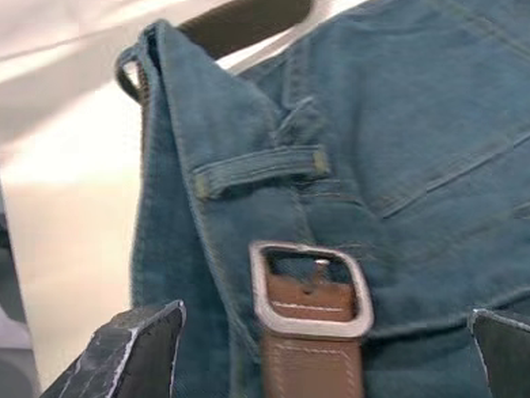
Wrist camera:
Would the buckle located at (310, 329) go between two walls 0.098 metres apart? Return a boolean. true
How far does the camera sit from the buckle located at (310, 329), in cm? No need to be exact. 17
